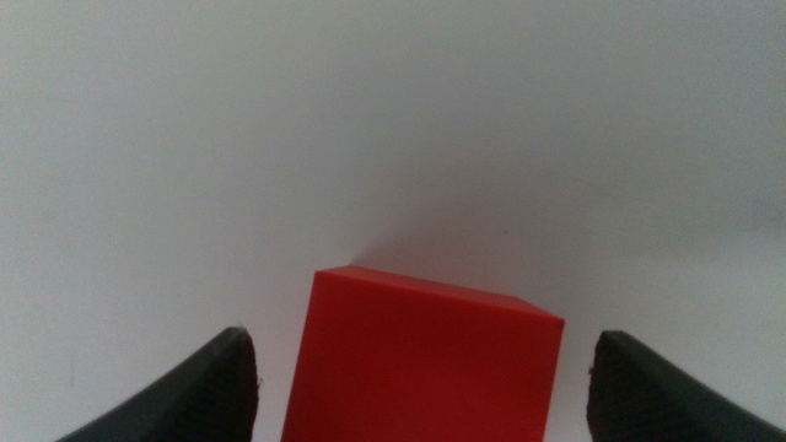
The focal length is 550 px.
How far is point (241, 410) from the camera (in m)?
0.110
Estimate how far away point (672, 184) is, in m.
0.159
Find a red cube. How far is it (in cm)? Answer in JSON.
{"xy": [424, 357], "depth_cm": 10.7}
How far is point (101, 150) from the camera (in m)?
0.167
